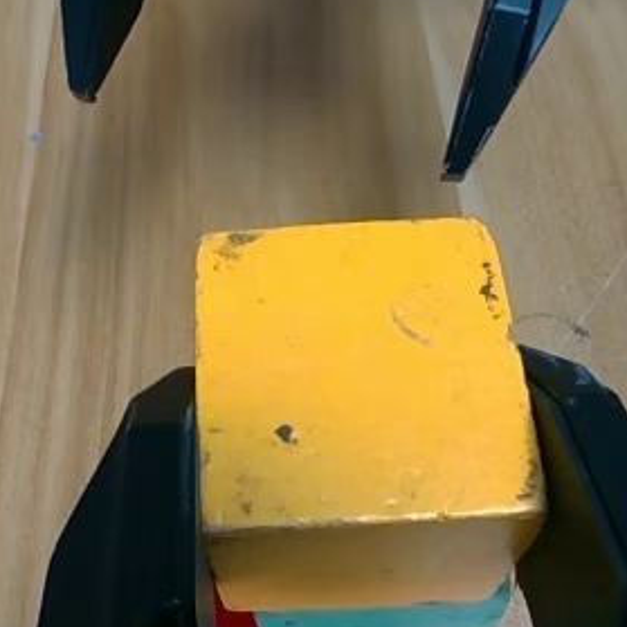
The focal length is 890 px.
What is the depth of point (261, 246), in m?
0.12
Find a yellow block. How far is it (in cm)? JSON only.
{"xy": [362, 403], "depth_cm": 10.7}
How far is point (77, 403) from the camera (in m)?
0.25
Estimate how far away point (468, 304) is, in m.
0.11
